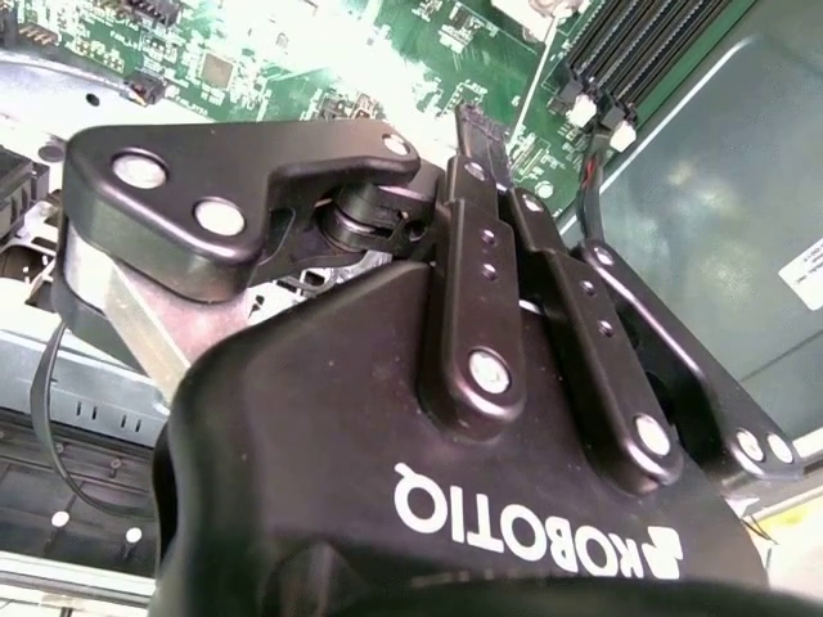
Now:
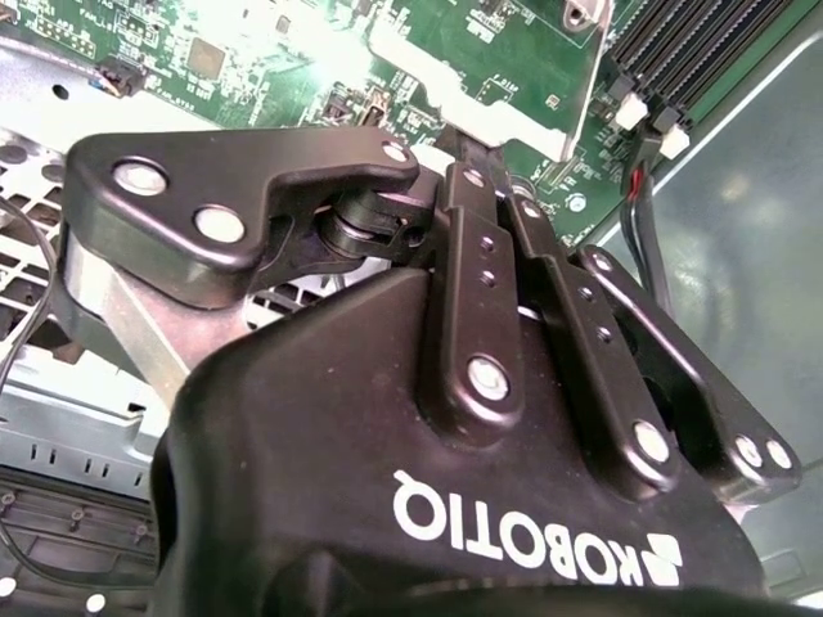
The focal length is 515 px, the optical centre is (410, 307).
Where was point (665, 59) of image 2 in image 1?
[613, 64]
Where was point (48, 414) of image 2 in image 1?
[91, 375]
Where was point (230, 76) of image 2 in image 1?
[238, 85]
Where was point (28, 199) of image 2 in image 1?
hidden
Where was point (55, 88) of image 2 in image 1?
[88, 96]
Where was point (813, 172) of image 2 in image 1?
[729, 164]
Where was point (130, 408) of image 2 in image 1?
hidden
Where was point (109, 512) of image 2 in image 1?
[142, 462]
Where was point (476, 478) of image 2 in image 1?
on the gripper
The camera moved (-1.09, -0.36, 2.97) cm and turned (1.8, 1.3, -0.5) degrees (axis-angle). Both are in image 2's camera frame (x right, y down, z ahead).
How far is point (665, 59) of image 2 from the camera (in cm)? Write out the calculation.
Same point in image 1: (613, 64)
Lens distortion: small
Corrected for the turn = (613, 64) rotated by (-1.8, -1.3, 0.5) degrees = (599, 87)
Parallax in x = 599 - 665 = -66 px
Pixels from centre = 599 - 410 = 189 px
Depth = (focal length * move right - pixels from centre * move ahead) / parallax = (515 * (-1.09) - 189 * 2.97) / (-66) = (-561.35 - 561.33) / (-66) = -1122.68 / (-66) = 17.0 cm
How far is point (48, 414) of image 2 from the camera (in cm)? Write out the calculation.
Same point in image 1: (91, 375)
Lens distortion: small
Corrected for the turn = (91, 375) rotated by (-1.8, -1.3, 0.5) degrees = (72, 390)
Parallax in x = 72 - 48 = 24 px
Pixels from centre = 72 - 410 = -338 px
Depth = (focal length * move right - pixels from centre * move ahead) / parallax = (515 * (-1.09) - (-338) * 2.97) / 24 = (-561.35 - (-1003.86)) / 24 = 442.51 / 24 = 18.4 cm
